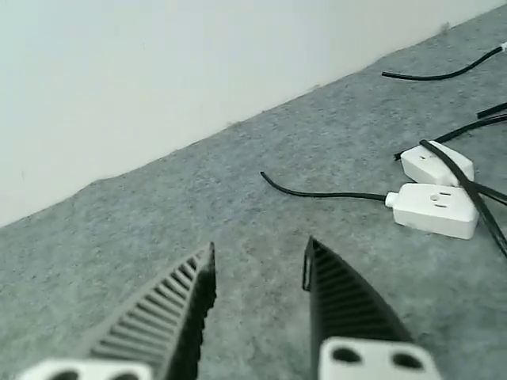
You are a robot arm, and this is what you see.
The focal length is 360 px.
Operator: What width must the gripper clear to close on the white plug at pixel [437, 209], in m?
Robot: 0.033 m
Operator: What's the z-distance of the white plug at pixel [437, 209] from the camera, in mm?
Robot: 233 mm
